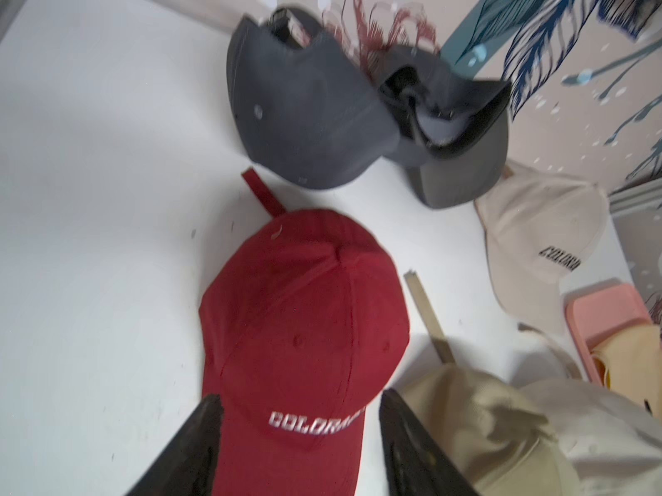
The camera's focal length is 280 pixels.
Suppose you skip the red strap at pixel (273, 206) except when it is nearer the camera than the black cap at pixel (314, 122). Do you skip the red strap at pixel (273, 206)?
=> Yes.
Imagine walking toward the camera from a point far beyond both objects along its line of sight. Which would you reach first, the black cap at pixel (314, 122) or the red strap at pixel (273, 206)?
=> The red strap.
